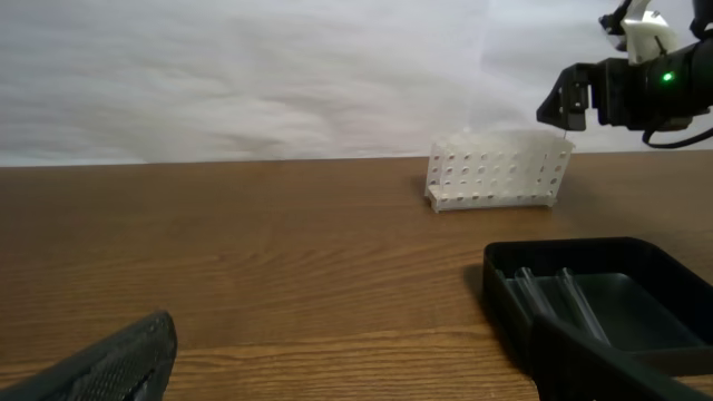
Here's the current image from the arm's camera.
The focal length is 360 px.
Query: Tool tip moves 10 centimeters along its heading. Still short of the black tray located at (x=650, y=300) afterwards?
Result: yes
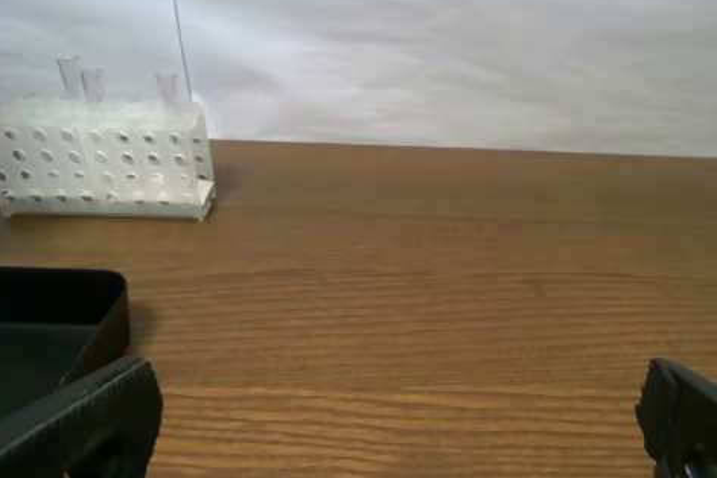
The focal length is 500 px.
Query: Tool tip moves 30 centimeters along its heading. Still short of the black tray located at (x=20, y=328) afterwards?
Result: no
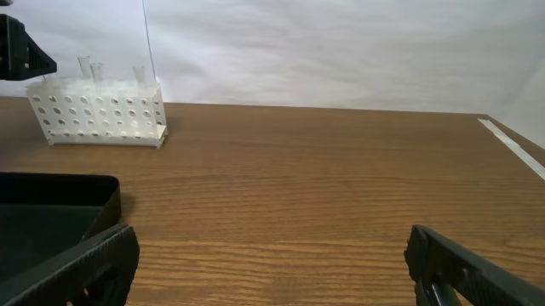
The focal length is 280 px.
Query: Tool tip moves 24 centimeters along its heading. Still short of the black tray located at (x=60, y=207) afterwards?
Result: no
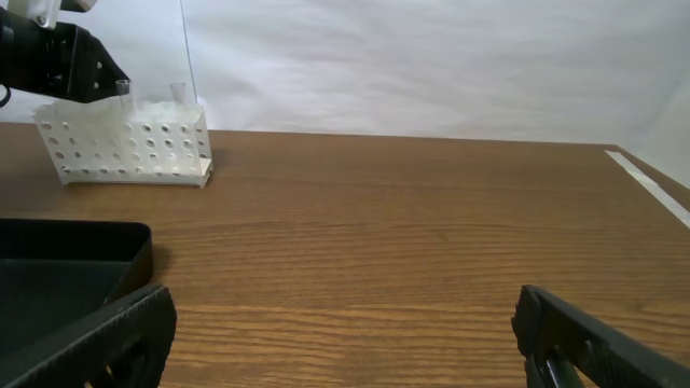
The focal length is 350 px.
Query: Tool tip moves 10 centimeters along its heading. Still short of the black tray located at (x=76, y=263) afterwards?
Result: yes
